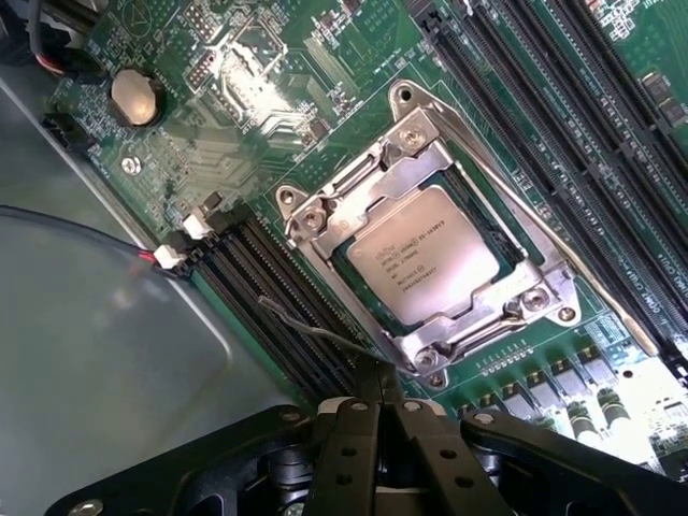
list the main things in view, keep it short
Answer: Motherboard, CPU, socket frame, memory slots, coin battery, gripper
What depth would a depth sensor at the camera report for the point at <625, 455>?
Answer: roughly 16.4 cm
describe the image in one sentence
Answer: A black gripper at the bottom edge reaches over a green motherboard with a silver CPU in its metal socket frame, flanked by black memory slots.
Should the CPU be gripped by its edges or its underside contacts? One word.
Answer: Edges
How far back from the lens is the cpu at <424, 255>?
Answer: roughly 14.9 cm
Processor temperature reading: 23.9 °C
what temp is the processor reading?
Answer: 23.9 °C
